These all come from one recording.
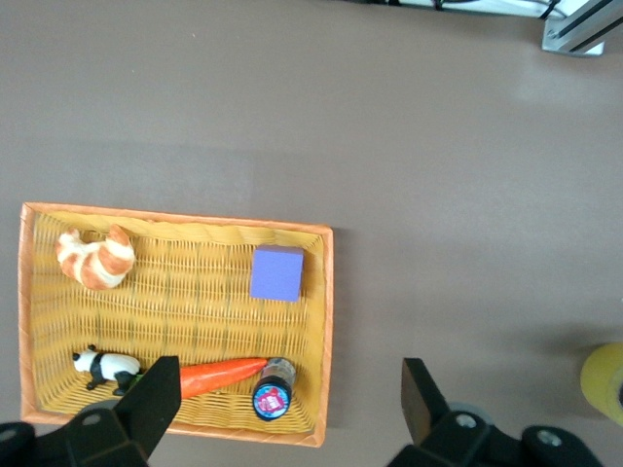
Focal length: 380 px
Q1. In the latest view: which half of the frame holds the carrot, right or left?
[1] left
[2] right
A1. 1

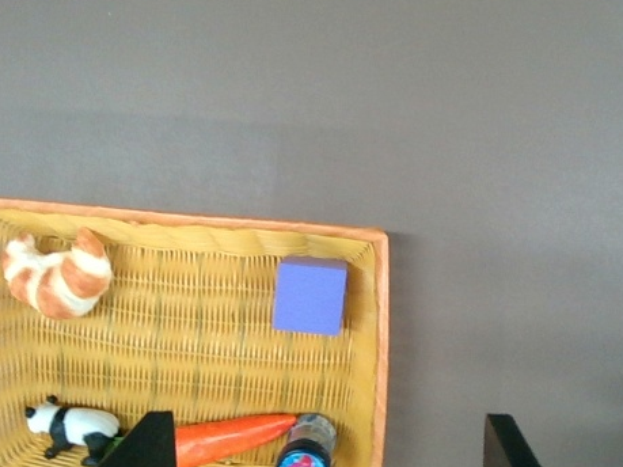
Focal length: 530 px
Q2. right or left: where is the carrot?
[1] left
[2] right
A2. 1

